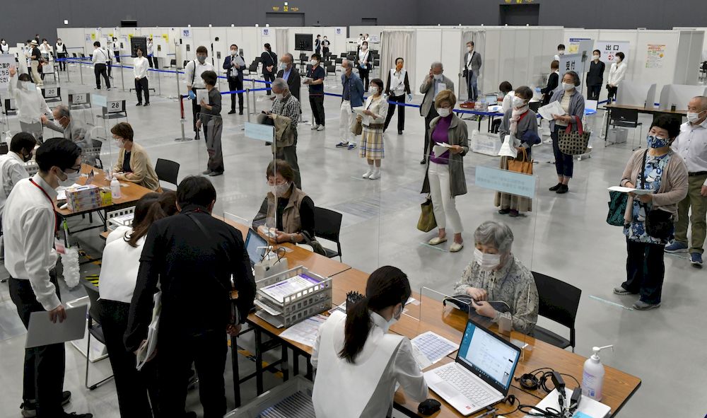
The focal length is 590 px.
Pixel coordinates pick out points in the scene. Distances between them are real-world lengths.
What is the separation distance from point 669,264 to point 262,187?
4.33 meters

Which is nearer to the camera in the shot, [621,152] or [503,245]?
[503,245]

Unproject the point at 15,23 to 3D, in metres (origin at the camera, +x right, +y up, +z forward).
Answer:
(-15.43, 8.45, 26.81)

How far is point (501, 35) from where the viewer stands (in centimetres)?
1781

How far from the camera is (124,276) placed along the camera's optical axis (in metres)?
3.19

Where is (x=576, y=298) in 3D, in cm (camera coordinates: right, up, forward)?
(143, -57, 376)

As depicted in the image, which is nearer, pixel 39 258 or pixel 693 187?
pixel 39 258

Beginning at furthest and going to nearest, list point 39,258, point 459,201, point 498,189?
point 459,201 > point 498,189 > point 39,258

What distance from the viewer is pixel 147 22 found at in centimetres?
2873

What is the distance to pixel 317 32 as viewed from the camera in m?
25.8

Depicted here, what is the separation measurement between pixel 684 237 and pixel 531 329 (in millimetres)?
4032

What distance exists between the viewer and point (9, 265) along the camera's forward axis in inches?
136

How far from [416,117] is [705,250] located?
9730 mm

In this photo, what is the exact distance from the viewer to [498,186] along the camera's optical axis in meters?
3.86

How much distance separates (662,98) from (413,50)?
8.54 m

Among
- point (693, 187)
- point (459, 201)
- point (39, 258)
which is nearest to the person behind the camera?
point (39, 258)

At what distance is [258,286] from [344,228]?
3.53 metres

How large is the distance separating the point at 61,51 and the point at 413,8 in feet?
61.8

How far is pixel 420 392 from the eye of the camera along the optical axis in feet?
8.70

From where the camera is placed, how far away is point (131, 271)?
3189mm

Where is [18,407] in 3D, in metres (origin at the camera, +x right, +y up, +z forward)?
(-2.27, -1.35, 3.98)

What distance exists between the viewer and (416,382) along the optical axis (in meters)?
2.62

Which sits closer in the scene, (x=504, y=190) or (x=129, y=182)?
(x=504, y=190)
